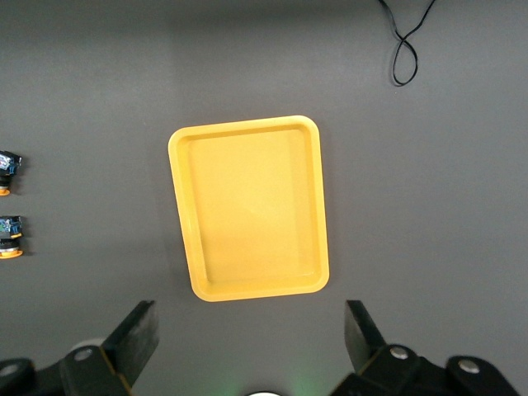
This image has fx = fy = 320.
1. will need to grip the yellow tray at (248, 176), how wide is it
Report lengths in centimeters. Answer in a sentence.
I'd estimate 26.3 centimeters.
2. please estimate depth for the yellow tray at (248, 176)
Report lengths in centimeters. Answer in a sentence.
Its depth is about 59.5 centimeters.
